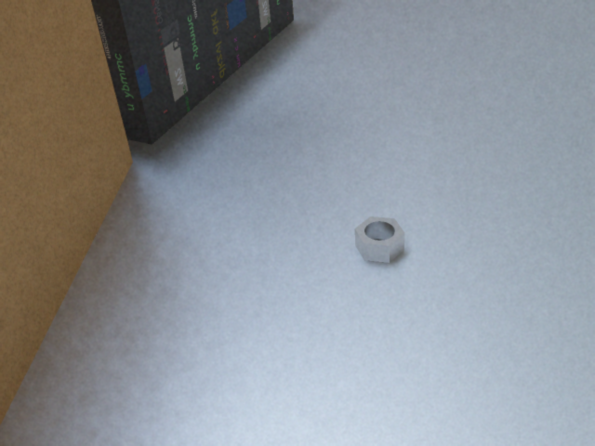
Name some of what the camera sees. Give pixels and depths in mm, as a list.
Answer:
- nut (379, 231): 203 mm

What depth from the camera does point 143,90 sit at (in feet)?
0.801

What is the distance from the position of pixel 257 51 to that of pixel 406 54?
70 millimetres

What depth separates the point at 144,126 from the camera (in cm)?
25.2

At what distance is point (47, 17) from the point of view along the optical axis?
0.600 feet

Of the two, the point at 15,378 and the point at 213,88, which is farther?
the point at 213,88

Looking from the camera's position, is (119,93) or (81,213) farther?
(119,93)

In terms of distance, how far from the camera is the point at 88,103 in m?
0.210

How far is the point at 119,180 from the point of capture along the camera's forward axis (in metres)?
0.235

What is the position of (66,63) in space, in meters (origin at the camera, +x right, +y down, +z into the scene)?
(-0.067, -0.046, 0.194)

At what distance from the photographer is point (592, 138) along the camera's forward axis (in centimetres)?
24.0

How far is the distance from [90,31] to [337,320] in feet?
0.392

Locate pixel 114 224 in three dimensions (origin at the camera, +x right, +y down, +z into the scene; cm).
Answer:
(-6.0, 0.0, 21.9)

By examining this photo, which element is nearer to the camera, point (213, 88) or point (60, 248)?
point (60, 248)

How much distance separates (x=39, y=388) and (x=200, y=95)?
149mm

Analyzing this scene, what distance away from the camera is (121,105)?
0.251 metres

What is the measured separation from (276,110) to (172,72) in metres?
0.044

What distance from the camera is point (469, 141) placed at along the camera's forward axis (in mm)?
244
